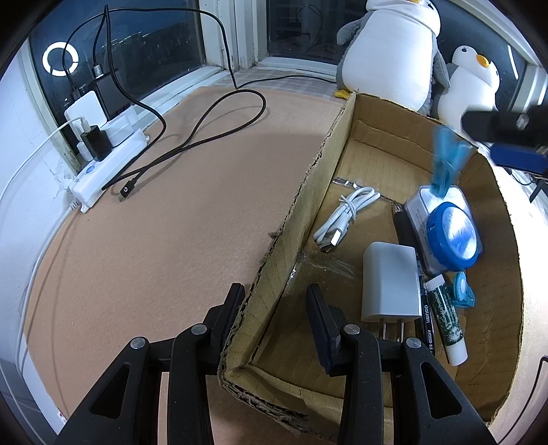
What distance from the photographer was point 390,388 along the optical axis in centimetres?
9.3

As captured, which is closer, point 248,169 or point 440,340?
point 440,340

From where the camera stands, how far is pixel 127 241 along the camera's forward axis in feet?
0.511

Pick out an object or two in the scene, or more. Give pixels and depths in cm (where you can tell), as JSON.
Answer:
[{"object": "white power strip", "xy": [106, 164], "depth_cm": 17.9}, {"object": "flat blue clip", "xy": [462, 294]}, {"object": "tan felt counter", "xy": [154, 240], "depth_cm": 15.7}, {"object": "coiled white USB cable", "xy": [346, 216]}, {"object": "black cable", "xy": [196, 129]}, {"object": "green tube", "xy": [445, 322], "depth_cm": 10.0}]

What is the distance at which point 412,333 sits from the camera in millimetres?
107

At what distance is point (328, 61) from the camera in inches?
14.39

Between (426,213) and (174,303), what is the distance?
0.194 m

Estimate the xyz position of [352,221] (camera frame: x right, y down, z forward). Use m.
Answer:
(0.062, -0.009, 0.160)

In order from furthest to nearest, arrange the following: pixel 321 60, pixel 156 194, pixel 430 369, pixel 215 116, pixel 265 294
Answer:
1. pixel 321 60
2. pixel 215 116
3. pixel 156 194
4. pixel 265 294
5. pixel 430 369

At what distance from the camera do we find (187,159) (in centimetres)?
20.7

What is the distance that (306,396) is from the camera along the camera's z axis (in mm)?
88

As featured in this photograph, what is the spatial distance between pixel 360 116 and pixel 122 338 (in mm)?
307

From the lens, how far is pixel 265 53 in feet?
1.275

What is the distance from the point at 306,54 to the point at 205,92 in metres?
0.276

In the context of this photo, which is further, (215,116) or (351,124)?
(215,116)

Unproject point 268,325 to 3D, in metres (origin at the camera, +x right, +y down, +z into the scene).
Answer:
(-0.004, 0.056, 0.121)

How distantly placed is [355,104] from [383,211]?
12.3 centimetres

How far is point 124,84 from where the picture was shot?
0.718 ft
